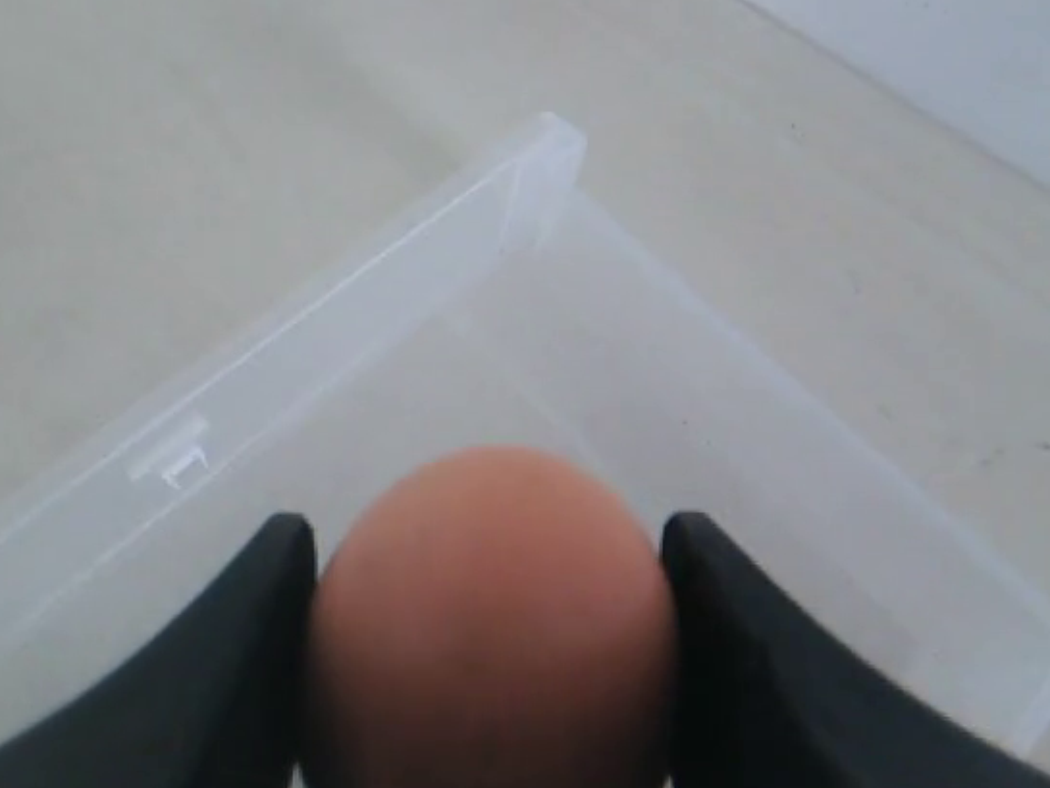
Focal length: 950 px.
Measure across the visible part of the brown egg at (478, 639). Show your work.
Physical span ≈ 3.9 cm
Edge pixels: (309, 639), (675, 639)
Apparent span = 675 − 309 = 366 px
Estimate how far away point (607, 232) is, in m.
0.404
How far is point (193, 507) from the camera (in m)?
0.330
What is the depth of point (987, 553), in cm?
34.8
